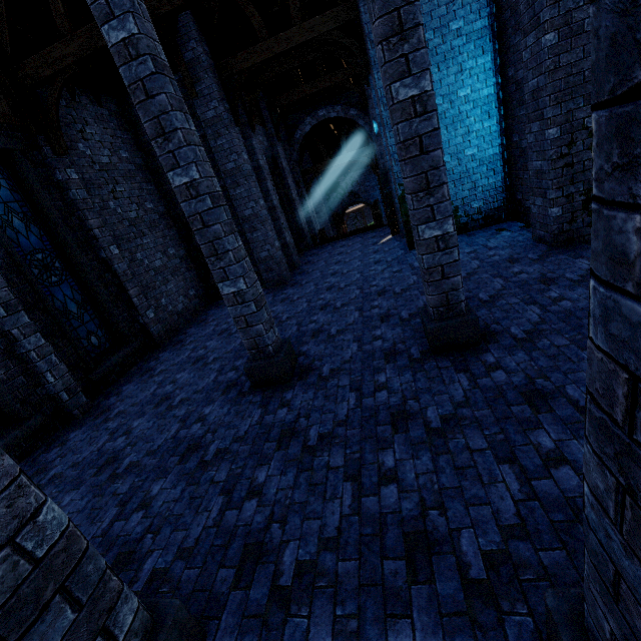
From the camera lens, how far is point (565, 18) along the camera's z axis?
5.61m

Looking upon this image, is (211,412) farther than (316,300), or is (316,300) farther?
(316,300)

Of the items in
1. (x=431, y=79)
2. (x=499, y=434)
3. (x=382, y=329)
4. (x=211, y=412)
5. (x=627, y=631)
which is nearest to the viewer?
(x=627, y=631)

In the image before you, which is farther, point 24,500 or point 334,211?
point 334,211

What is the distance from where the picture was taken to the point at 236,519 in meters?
3.34

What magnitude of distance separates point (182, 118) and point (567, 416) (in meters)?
5.69

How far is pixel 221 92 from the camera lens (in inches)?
387

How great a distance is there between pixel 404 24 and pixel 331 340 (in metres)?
4.72

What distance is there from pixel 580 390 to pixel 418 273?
531cm

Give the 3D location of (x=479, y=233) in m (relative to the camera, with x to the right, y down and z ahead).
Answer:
(4.99, -2.72, 10.08)

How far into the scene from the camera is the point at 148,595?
2.90 m

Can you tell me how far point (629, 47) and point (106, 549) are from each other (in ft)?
16.7

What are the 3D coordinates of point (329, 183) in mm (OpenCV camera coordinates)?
(719, -11551, 27078)

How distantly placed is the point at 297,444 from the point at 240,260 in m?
2.76

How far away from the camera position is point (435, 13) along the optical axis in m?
8.40

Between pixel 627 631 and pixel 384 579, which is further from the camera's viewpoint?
pixel 384 579

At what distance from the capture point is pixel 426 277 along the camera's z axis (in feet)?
14.9

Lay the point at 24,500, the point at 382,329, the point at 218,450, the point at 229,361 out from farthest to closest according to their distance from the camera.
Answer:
the point at 229,361 → the point at 382,329 → the point at 218,450 → the point at 24,500

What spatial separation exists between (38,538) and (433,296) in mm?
4523

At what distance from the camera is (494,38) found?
8445 millimetres

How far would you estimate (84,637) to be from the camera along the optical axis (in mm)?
1755

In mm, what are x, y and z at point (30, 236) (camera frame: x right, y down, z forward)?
(-6428, -1854, 7105)

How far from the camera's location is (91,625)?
5.91 ft
